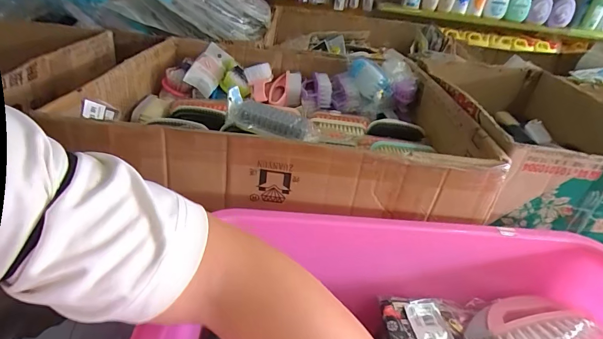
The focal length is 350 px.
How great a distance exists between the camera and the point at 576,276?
17.85 inches

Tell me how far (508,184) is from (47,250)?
51.6 cm

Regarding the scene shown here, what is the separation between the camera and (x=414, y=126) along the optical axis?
0.693 meters

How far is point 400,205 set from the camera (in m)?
0.479

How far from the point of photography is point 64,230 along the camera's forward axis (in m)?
0.200

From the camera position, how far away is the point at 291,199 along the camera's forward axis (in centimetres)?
47.6

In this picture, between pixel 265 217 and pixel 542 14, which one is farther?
pixel 542 14

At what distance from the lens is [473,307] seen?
48.4 centimetres

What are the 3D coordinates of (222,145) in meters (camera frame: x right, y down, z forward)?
(-0.097, -0.029, 0.438)

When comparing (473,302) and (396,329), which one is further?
(473,302)

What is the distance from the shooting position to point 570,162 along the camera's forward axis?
1.533 feet

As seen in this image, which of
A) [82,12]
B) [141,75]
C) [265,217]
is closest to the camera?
[265,217]

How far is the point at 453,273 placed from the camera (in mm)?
468

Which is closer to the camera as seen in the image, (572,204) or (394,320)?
(394,320)

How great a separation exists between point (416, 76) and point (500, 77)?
0.250m

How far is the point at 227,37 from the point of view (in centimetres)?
87.7

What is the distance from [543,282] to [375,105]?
428 mm

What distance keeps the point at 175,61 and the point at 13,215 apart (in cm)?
66.5

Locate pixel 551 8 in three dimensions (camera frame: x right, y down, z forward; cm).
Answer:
(153.5, -99.0, 217.2)

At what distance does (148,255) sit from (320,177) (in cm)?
27.1

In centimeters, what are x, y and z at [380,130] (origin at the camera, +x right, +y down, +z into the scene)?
(15.7, -7.7, 70.0)

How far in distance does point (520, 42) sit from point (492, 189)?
2.343m

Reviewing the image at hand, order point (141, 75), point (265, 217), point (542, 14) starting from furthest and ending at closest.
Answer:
1. point (542, 14)
2. point (141, 75)
3. point (265, 217)
